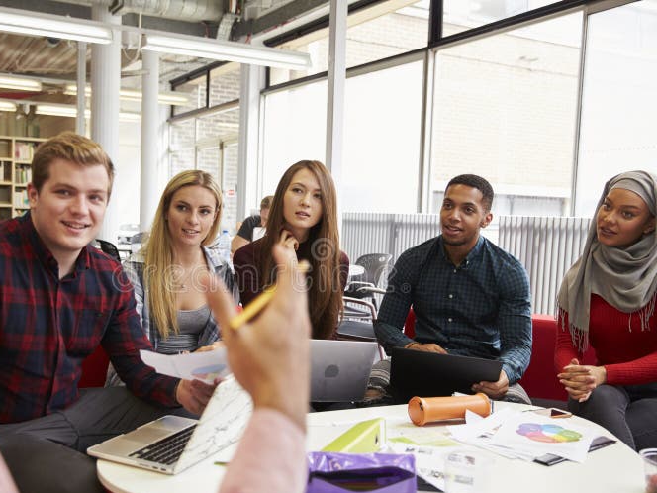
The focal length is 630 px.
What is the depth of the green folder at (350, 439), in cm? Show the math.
Opposite edges: (322, 448), (382, 445)
Real size ≈ 15.7 cm
Size in the image = sqrt((382 - 322)^2 + (448 - 445)^2) = 60 px
Distance from the camera = focal length * real size / size in the image = 630 * 15.7 / 60 = 164.8 cm
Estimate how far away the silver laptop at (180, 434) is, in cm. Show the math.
Opposite edges: (88, 455), (235, 379)
Real size ≈ 39.3 cm
Size in the image = sqrt((235 - 88)^2 + (455 - 379)^2) = 165 px
Distance from the camera = focal length * real size / size in the image = 630 * 39.3 / 165 = 150.1 cm
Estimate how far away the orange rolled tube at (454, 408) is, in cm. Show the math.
Opposite edges: (407, 412), (492, 408)
Real size ≈ 25.1 cm
Size in the image = sqrt((492 - 407)^2 + (412 - 408)^2) = 85 px
Distance from the camera = focal length * real size / size in the image = 630 * 25.1 / 85 = 186.0 cm
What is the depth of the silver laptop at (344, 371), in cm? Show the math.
Opposite edges: (310, 354), (378, 354)
Real size ≈ 24.0 cm
Size in the image = 378 - 310 = 68 px
Distance from the camera = focal length * real size / size in the image = 630 * 24.0 / 68 = 222.4 cm
